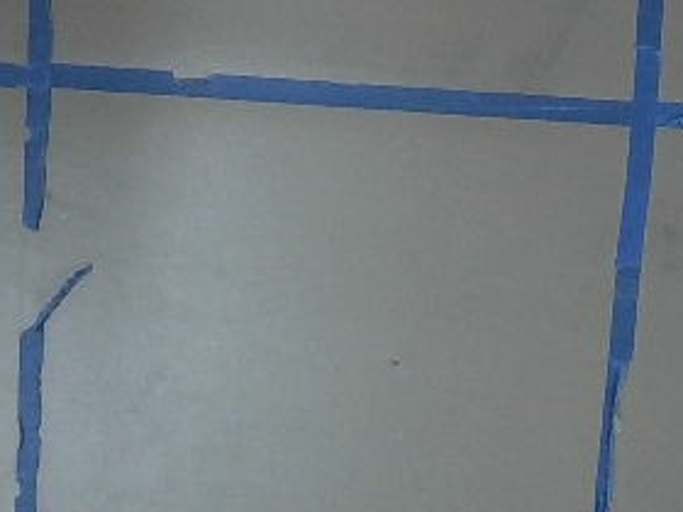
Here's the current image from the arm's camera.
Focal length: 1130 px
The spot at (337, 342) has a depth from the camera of 47.4 centimeters.
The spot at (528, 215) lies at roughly 45.4 centimeters from the camera.
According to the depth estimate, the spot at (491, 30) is 44.4 centimeters from the camera.
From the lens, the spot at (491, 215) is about 45.7 centimeters away.
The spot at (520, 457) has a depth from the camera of 47.2 centimeters.
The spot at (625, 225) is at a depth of 45.0 centimeters.
